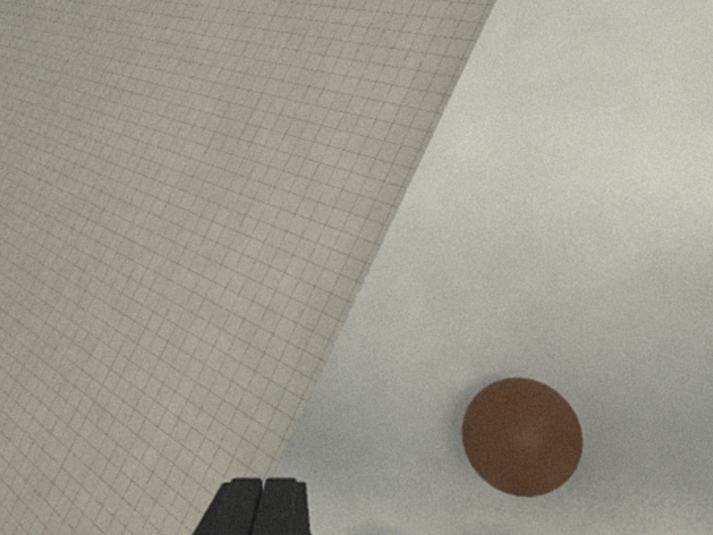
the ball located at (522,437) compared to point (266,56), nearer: the ball located at (522,437)
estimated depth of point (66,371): 1.5 m
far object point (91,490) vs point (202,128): point (202,128)
